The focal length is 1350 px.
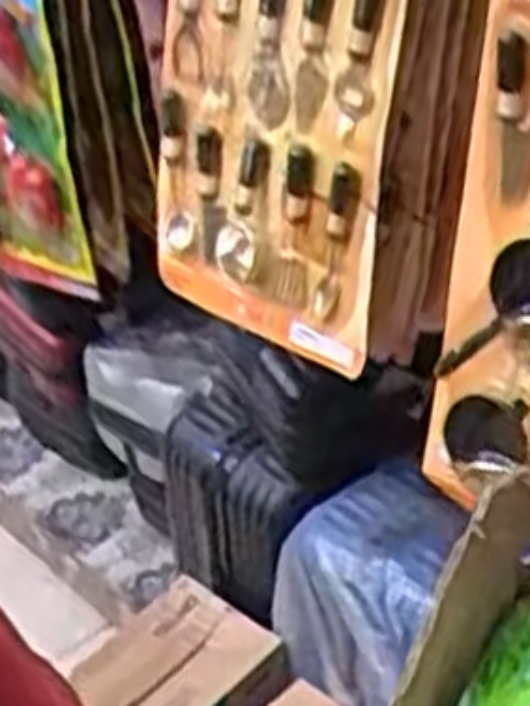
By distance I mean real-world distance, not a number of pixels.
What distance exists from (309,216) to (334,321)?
0.284 feet

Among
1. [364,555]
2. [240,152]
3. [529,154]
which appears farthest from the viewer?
[364,555]

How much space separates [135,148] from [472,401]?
70.7 cm

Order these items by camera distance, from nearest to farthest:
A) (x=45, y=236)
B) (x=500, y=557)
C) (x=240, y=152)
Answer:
(x=500, y=557) → (x=240, y=152) → (x=45, y=236)

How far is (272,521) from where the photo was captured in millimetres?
1463

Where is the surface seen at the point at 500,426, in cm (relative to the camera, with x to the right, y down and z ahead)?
(18.2, 5.6, 103.4)

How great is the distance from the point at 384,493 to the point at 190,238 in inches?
13.42

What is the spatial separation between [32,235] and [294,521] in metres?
0.469

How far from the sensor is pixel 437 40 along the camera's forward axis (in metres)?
1.035

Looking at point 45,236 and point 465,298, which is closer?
point 465,298

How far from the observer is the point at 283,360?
4.648 ft

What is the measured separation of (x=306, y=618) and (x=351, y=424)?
0.724ft

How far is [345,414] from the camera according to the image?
4.582 feet

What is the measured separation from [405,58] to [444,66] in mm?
37

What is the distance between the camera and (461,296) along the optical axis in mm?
1047

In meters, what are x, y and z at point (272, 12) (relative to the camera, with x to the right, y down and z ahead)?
(0.008, -0.268, 1.124)

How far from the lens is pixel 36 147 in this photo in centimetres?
157.5

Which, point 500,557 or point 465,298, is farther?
point 465,298

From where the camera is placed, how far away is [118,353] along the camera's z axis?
1823mm

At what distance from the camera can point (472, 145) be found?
40.20 inches

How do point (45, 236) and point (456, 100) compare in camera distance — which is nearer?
point (456, 100)

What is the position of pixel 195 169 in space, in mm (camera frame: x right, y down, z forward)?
(-58, -157, 1217)

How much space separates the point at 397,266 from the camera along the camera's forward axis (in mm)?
1158
